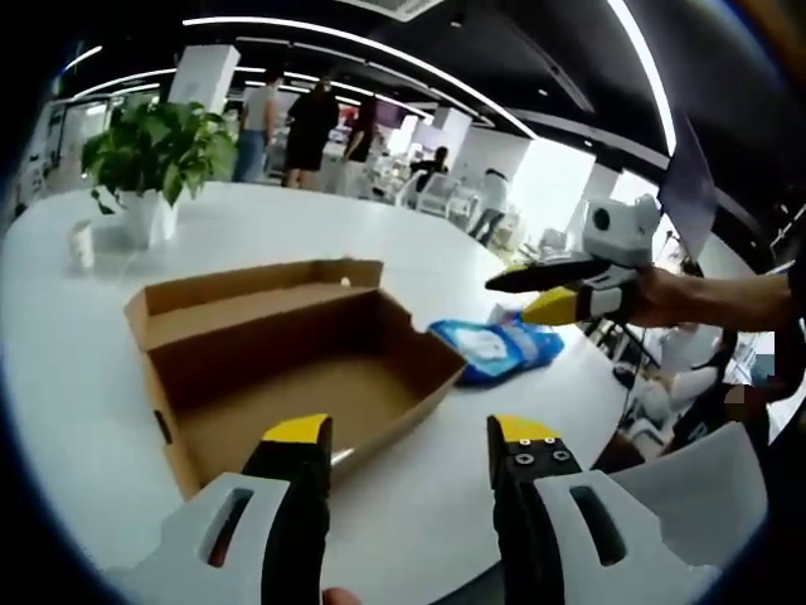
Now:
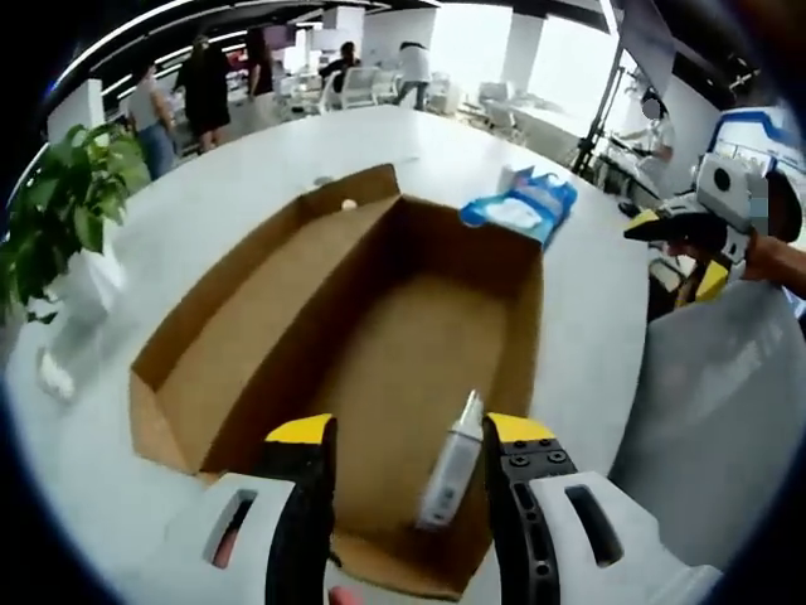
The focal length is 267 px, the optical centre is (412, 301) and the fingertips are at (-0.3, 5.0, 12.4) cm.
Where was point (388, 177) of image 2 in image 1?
[377, 271]
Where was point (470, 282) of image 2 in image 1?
[406, 382]
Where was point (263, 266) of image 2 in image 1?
[265, 292]
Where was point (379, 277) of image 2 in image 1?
[335, 342]
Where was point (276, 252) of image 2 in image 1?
[278, 289]
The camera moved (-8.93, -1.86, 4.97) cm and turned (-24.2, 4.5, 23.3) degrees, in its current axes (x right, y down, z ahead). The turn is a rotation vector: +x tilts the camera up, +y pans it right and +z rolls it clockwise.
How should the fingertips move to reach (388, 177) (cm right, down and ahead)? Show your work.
In image 1: (377, 271)
Lens distortion: small
Without the rotation = (377, 271) rotated by (24.2, -4.5, -23.3) degrees = (314, 170)
Disparity in x = 314 - 388 = -74 px
Pixels from centre = 314 - 412 = -98 px
Depth = (focal length * move right - pixels from centre * move ahead) / disparity = (267 * (-8.93) - (-98) * 4.97) / (-74) = (-2384.31 - (-487.06)) / (-74) = -1897.25 / (-74) = 25.6 cm
Right of the camera ~ -2.5 cm
Down from the camera ~ -12.9 cm
Offset = (right, down, depth) - fingertips = (-2.5, -12.9, 25.6) - (-0.3, 5.0, 12.4) = (-2.2, -17.9, 13.2) cm
Between the fingers? no
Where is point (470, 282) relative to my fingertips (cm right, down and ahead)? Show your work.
In image 1: (406, 382)
Lens distortion: small
Without the rotation = (406, 382) rotated by (24.2, -4.5, -23.3) degrees = (395, 270)
Disparity in x = 395 - 470 = -75 px
Pixels from centre = 395 - 412 = -17 px
Depth = (focal length * move right - pixels from centre * move ahead) / disparity = (267 * (-8.93) - (-17) * 4.97) / (-75) = (-2384.31 - (-84.49)) / (-75) = -2299.82 / (-75) = 30.7 cm
Right of the camera ~ 6.8 cm
Down from the camera ~ -2.1 cm
Offset = (right, down, depth) - fingertips = (6.8, -2.1, 30.7) - (-0.3, 5.0, 12.4) = (7.1, -7.1, 18.3) cm
Between the fingers? no
